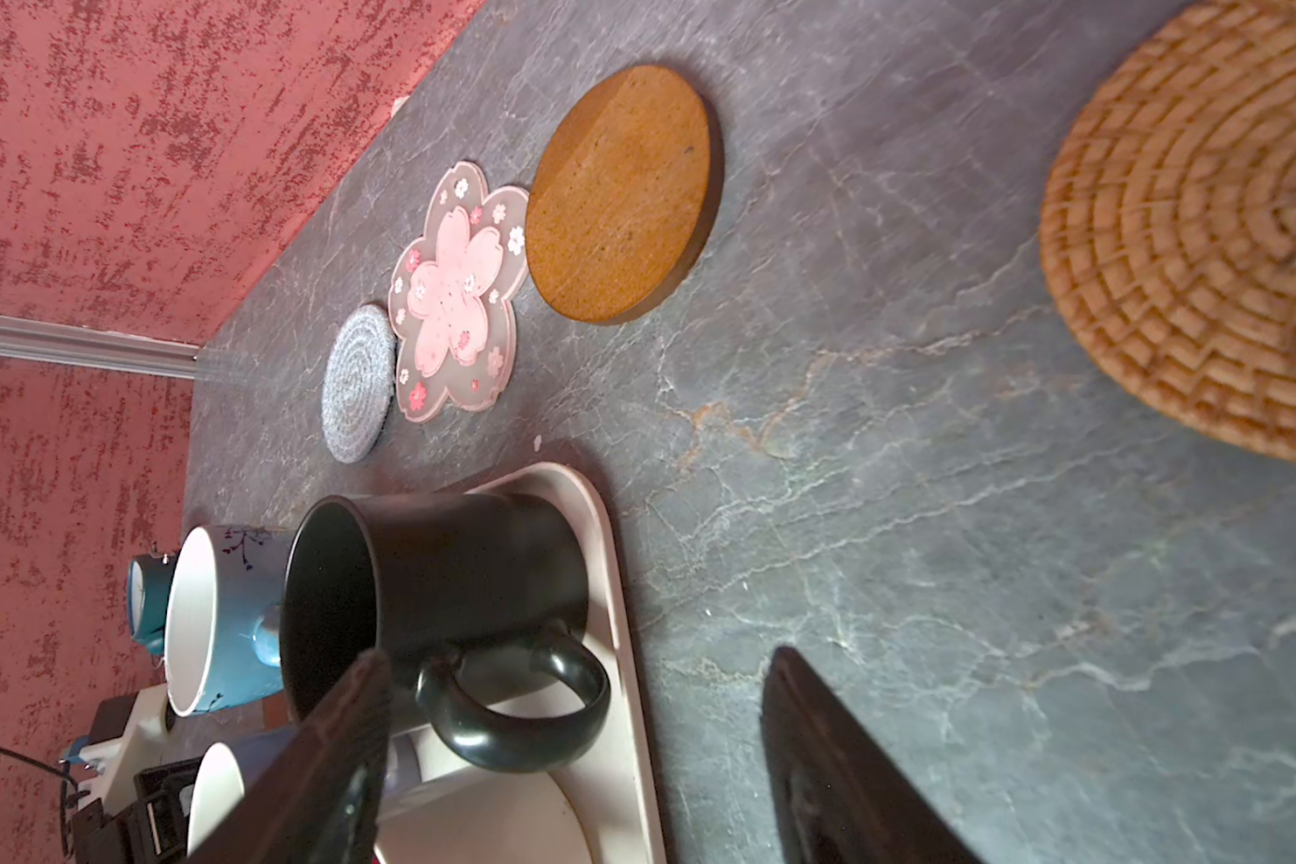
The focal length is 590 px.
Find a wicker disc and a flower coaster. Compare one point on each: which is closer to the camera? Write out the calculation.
Wicker disc: pixel (1229, 226), depth ≈ 13.3 cm
Flower coaster: pixel (459, 273), depth ≈ 35.8 cm
Depths: 13.3 < 35.8
Answer: wicker disc
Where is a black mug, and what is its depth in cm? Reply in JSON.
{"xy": [448, 579], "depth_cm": 20.5}
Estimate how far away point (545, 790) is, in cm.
23.6
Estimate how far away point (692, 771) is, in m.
0.209
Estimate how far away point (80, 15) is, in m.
0.388
